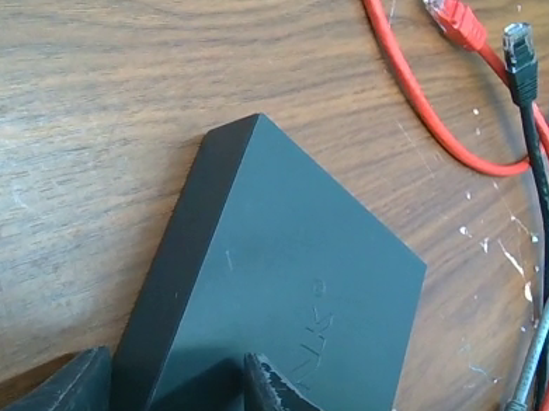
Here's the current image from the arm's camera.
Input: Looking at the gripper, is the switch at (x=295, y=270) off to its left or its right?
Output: The lateral correction needed for the switch at (x=295, y=270) is to the right.
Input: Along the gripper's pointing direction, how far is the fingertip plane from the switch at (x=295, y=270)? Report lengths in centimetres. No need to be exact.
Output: Looking down the gripper's axis, the fingertips are behind the switch at (x=295, y=270) by 3 cm.
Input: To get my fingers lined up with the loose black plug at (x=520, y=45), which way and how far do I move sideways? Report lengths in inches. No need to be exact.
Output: I need to move sideways to line up with the loose black plug at (x=520, y=45), and the move is 7 in to the right.
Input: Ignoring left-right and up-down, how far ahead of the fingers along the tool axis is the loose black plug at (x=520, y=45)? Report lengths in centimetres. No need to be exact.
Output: Projected onto the approach axis, the distance from the fingertips to the loose black plug at (x=520, y=45) comes to 19 cm.
